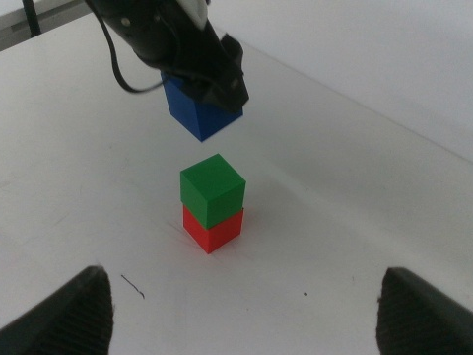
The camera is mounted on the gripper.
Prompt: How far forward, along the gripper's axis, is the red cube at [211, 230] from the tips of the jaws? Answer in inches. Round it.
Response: Around 13 in.

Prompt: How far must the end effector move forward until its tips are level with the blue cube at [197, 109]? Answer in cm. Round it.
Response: Around 26 cm.

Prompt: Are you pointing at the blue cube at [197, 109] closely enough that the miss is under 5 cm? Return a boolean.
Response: True

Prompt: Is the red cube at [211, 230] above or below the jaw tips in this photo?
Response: Above.

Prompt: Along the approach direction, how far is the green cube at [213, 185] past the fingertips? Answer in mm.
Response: Around 324 mm.

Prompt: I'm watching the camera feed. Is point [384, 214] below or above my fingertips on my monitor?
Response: Above.

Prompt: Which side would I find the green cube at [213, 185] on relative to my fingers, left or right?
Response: Left.

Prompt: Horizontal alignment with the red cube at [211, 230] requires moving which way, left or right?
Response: Left.

